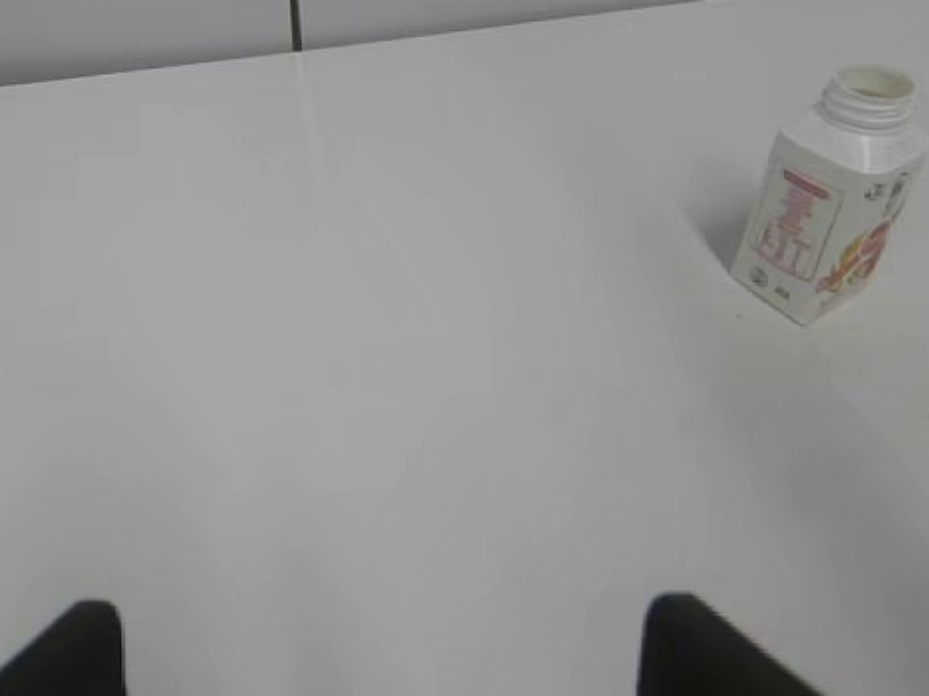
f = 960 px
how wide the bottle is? 59 mm
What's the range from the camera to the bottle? 399 mm
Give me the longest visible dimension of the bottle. 117 mm
